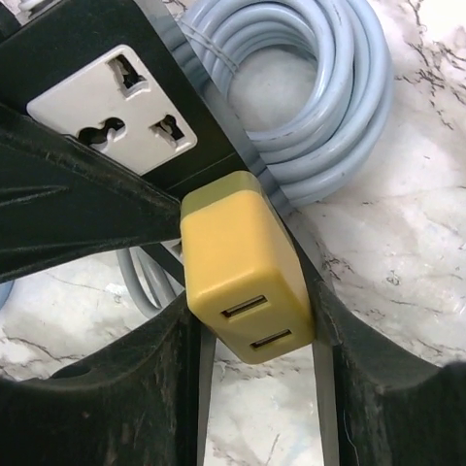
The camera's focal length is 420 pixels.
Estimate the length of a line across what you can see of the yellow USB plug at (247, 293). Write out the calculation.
True span ≈ 5.6 cm
Endpoints: (203, 186), (274, 356)
Span in pixels = sqrt((274 - 203)^2 + (356 - 186)^2) = 184 px
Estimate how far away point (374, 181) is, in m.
0.22
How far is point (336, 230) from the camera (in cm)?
22.3
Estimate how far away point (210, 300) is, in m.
0.11
